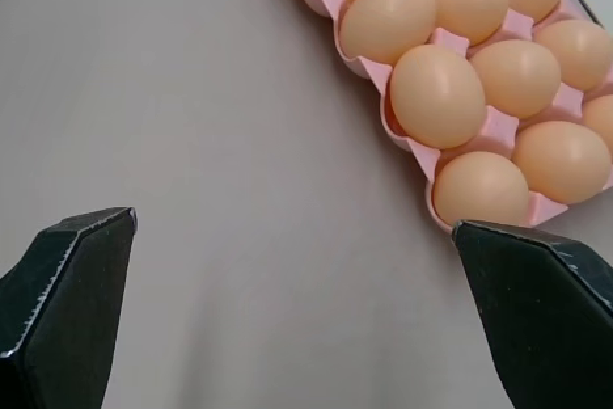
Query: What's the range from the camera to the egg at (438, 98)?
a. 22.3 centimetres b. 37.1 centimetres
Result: a. 22.3 centimetres
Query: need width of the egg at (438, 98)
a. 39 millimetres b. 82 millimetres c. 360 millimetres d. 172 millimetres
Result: a. 39 millimetres
